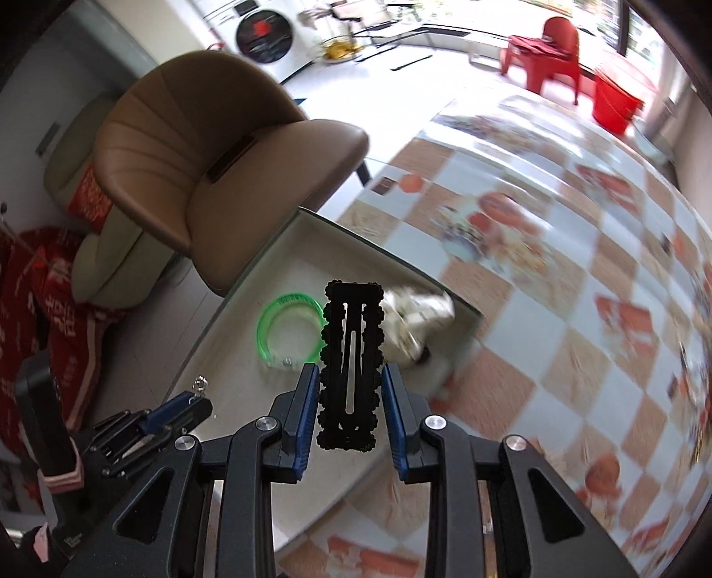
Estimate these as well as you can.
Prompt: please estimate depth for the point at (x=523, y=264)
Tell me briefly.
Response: 0.226m or so.

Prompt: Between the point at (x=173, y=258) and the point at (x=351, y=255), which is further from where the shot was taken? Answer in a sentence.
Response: The point at (x=173, y=258) lies farther out.

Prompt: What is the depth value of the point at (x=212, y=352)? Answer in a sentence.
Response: It's about 0.287m away.

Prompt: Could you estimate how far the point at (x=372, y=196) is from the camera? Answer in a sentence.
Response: That's 0.299m.

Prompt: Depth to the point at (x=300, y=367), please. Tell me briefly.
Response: Looks like 0.246m.

